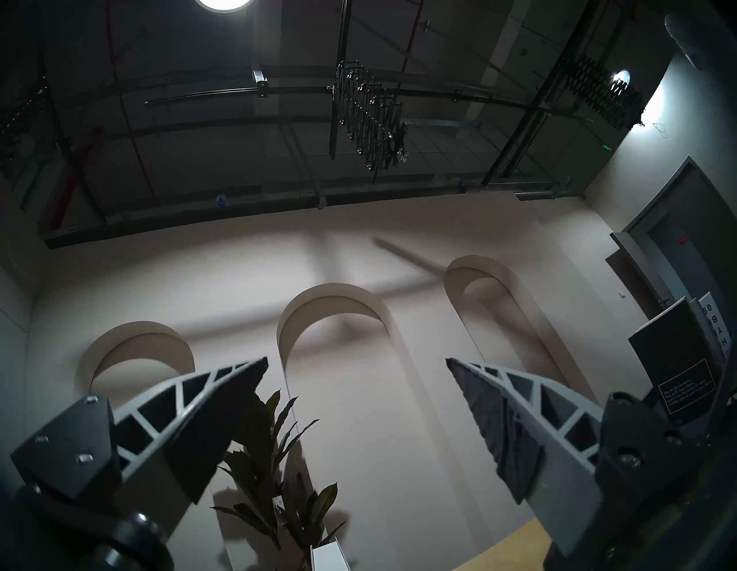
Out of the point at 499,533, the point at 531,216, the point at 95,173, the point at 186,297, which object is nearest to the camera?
the point at 499,533

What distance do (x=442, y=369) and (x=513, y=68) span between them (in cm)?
267.8

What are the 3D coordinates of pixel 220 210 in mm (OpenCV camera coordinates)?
(-1149, -595, 2206)

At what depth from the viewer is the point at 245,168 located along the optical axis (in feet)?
9.18

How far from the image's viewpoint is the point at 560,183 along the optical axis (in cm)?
379.4

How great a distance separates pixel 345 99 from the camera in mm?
1334

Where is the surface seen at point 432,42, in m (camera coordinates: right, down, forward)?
(0.522, -1.767, 1.793)

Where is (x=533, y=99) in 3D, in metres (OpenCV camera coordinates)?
(1.606, -1.719, 2.277)

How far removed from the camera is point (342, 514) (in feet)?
4.59

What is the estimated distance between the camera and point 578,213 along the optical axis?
364.1 centimetres

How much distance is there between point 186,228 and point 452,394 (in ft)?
7.45

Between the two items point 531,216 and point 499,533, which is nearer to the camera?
point 499,533

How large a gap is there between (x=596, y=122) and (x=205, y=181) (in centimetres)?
632.1

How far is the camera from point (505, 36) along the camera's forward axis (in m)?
1.82

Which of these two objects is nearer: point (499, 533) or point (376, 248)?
point (499, 533)

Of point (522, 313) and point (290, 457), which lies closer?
point (290, 457)

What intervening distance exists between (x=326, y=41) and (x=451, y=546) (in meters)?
3.17

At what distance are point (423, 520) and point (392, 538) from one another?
0.663 feet

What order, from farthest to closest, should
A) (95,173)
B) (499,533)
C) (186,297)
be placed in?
(95,173)
(186,297)
(499,533)

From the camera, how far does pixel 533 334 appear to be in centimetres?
229.3

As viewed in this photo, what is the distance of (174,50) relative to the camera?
142.8 cm

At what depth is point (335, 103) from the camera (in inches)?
60.69

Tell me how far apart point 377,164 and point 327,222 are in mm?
1194
